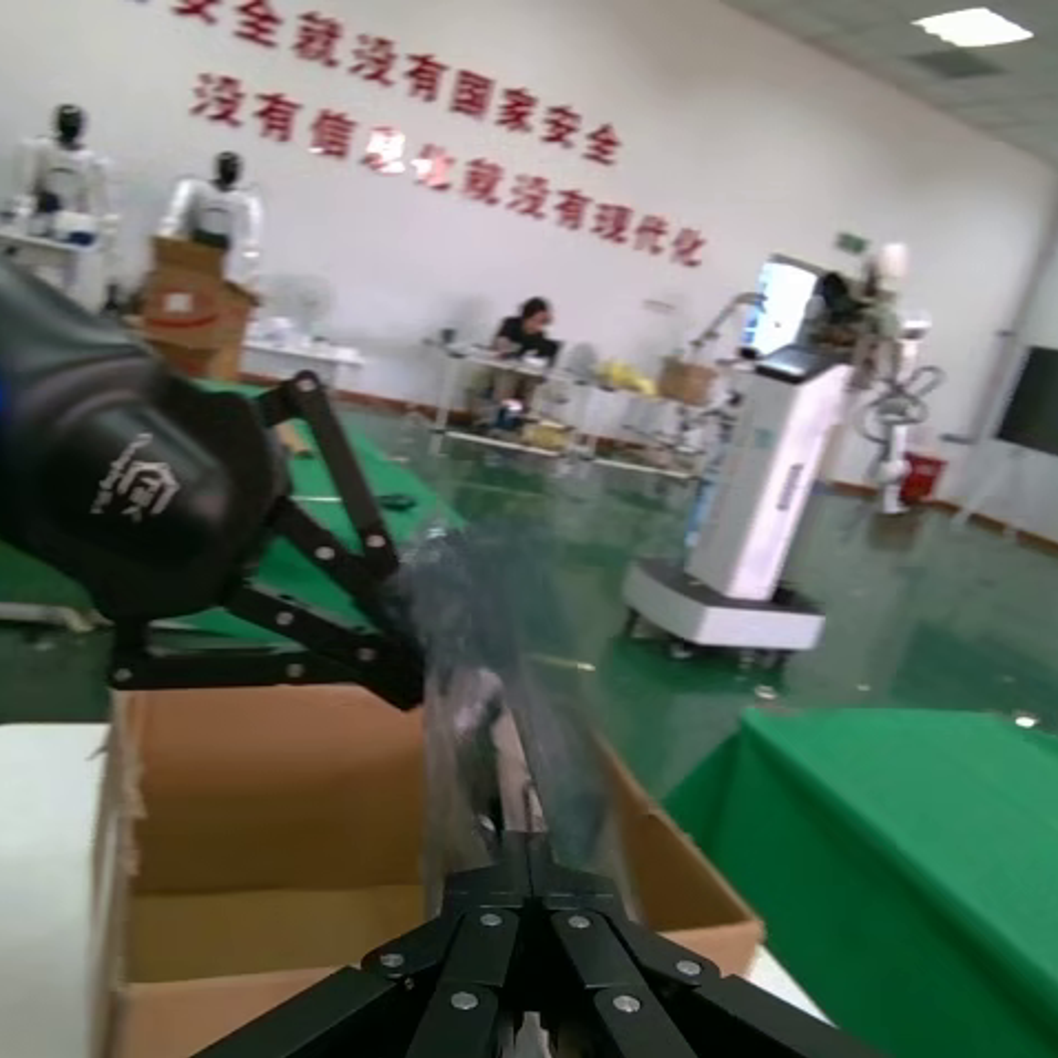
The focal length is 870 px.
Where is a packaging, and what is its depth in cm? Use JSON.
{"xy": [685, 381], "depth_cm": 609.7}
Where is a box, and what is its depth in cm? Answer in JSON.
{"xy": [193, 308], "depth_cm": 331.9}
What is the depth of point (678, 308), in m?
6.63
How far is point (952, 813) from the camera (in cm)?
100.8
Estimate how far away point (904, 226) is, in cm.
696.0
